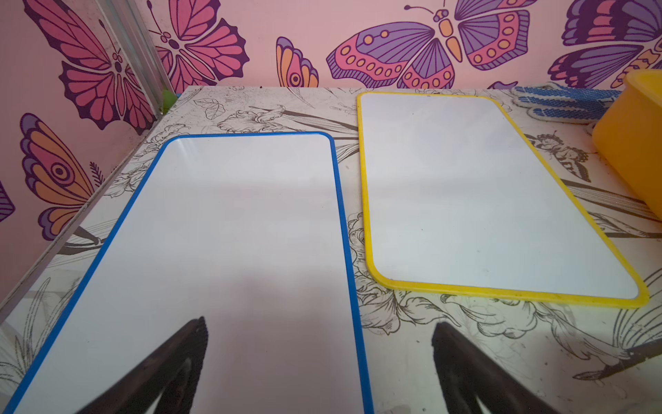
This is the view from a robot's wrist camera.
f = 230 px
**Question:** Estimate the distance between the camera and the point at [92, 273]. Tell me briefly.
**Answer:** The camera is 18.6 centimetres from the point at [92, 273].

**Question:** Give me the depth of the point at [527, 35]. Tell me briefly.
**Answer:** The point at [527, 35] sits about 34.4 centimetres away.

**Question:** Is distance camera to the point at [398, 381] smaller than 7 centimetres?
**Answer:** No.

**Question:** What is the distance between the camera and the point at [563, 259]? Tell me briefly.
**Answer:** Looks like 19.3 centimetres.

**Question:** What is the distance between the camera and the point at [528, 327]? Tell me briefly.
**Answer:** Looks like 16.2 centimetres.

**Question:** please estimate depth for the point at [330, 397]
Tell me briefly.
**Answer:** Around 13.9 centimetres.

**Question:** Looking at this photo, what's the depth of the point at [210, 221]? Tell me briefly.
**Answer:** The point at [210, 221] sits about 21.8 centimetres away.

